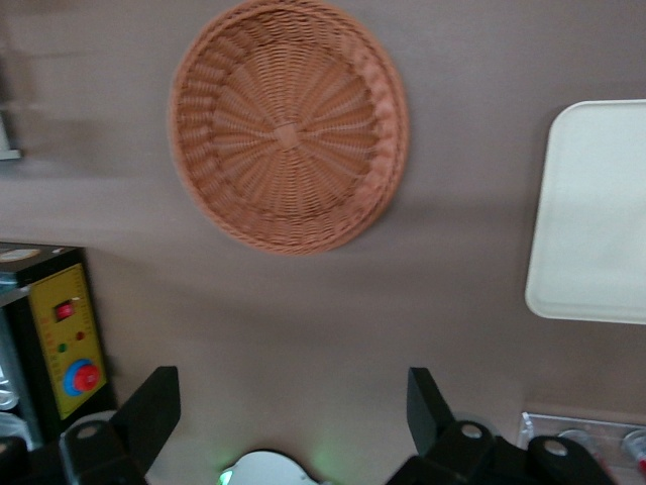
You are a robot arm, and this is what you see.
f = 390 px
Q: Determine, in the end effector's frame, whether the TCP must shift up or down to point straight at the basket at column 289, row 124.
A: up
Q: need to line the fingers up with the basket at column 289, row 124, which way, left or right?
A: left
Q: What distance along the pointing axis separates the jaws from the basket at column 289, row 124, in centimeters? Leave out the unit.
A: 36.3
